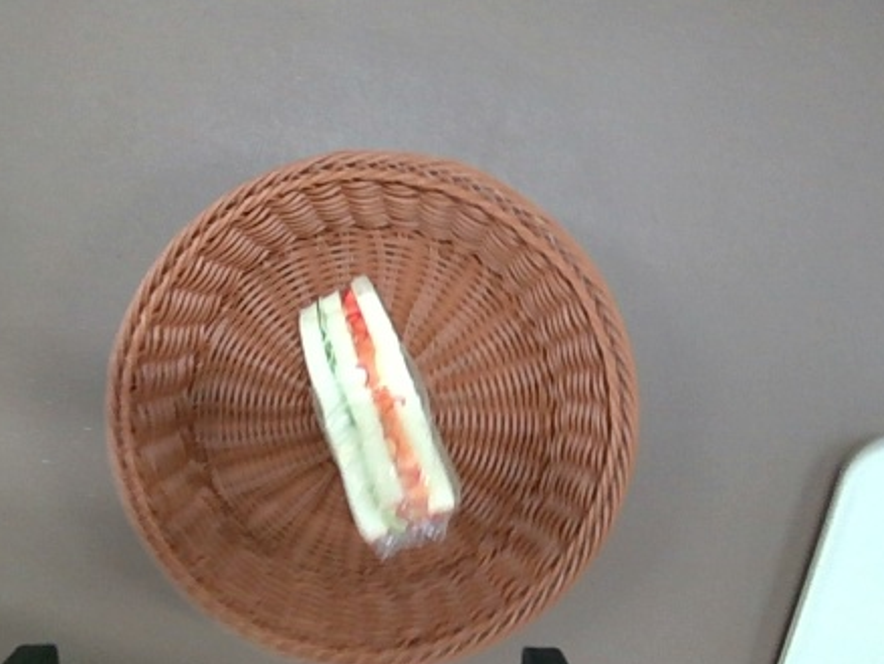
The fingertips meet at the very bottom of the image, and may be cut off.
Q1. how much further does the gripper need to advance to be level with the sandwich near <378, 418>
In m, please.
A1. 0.230

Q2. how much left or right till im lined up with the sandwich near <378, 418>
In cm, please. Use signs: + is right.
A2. 2.5

